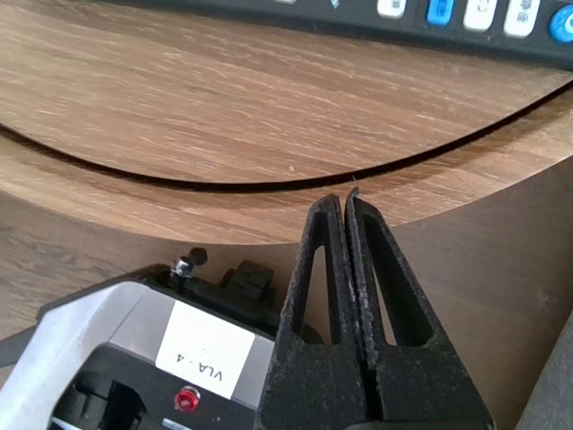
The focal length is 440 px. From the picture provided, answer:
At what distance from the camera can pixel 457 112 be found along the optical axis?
133mm

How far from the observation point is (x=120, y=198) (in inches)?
5.98

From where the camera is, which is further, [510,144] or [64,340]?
[64,340]

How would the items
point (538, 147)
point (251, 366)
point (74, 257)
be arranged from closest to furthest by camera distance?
1. point (538, 147)
2. point (251, 366)
3. point (74, 257)

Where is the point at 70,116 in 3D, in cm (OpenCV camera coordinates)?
(-7.5, -3.4, 15.4)

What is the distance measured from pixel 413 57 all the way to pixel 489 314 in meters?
0.638

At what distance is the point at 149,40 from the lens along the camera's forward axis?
0.145 meters

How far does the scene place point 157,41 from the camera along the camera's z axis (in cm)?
14.5

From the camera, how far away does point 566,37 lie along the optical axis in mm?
110

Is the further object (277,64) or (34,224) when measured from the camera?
(34,224)

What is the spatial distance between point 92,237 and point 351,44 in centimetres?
76.7

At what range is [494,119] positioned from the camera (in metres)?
0.132

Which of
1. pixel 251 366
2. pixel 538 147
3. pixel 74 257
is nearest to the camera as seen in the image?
pixel 538 147

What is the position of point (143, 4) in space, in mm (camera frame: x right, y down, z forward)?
(-41, -60, 128)

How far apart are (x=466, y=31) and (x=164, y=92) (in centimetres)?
9.4

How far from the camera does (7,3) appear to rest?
15.2 cm

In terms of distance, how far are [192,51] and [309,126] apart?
0.045m

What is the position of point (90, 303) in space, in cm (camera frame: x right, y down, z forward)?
(-24.3, 11.1, 55.0)

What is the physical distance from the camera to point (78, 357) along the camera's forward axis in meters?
0.559

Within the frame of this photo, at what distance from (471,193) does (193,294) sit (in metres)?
0.482

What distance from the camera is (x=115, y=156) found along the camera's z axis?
154 mm

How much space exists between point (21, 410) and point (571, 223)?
81.2cm
